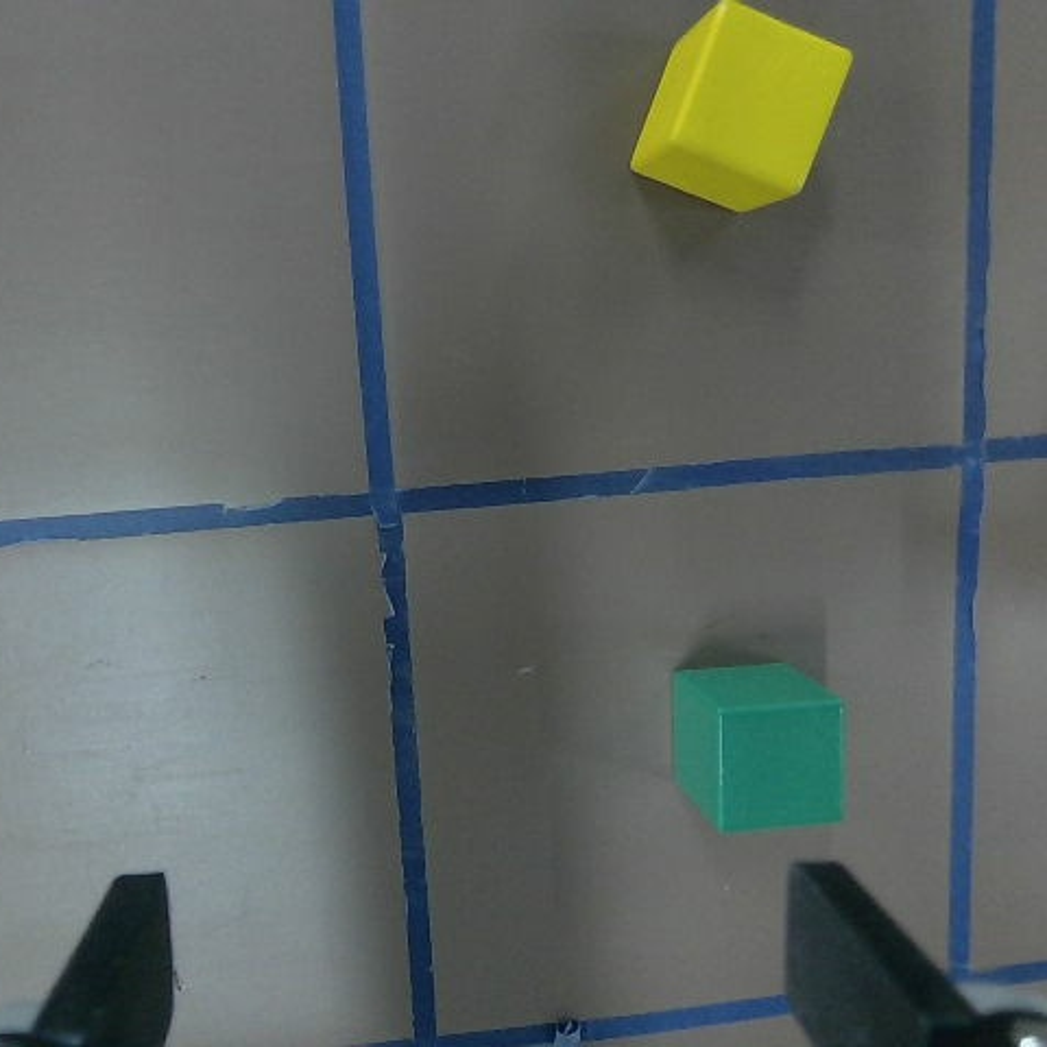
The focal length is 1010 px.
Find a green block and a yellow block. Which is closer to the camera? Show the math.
Green block: at (757, 729), depth ≈ 36.9 cm
Yellow block: at (751, 86), depth ≈ 33.5 cm
Compare the depths: 33.5 < 36.9
Answer: yellow block
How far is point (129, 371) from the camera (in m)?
0.381
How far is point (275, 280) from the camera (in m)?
0.380
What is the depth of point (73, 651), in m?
0.396
